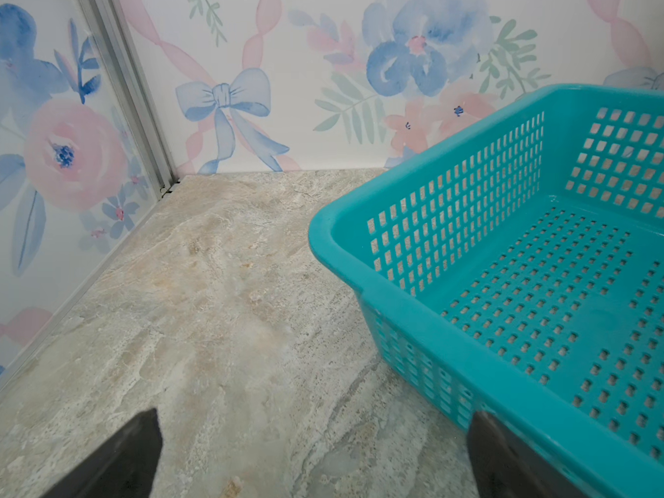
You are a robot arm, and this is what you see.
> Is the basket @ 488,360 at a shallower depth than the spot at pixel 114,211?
Yep
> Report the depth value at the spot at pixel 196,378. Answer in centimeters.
23.7 centimeters
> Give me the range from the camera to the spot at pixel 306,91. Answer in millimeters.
447 millimeters
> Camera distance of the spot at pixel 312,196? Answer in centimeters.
41.9 centimeters
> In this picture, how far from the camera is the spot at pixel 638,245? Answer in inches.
12.2 inches
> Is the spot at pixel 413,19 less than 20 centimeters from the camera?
Nope
